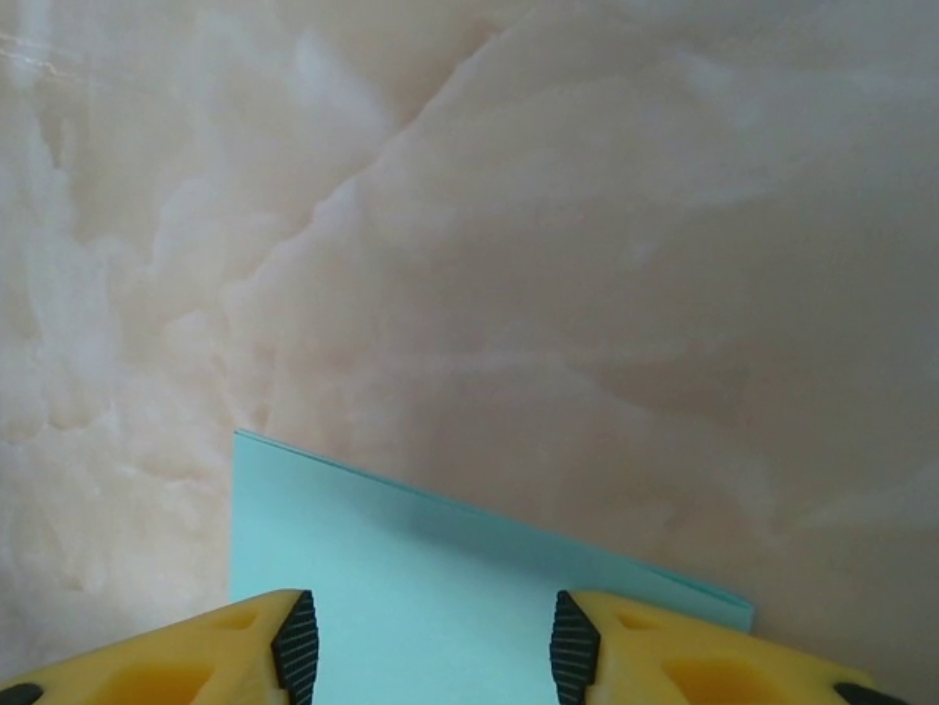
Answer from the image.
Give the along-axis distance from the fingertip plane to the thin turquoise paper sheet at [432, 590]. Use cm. 1.2
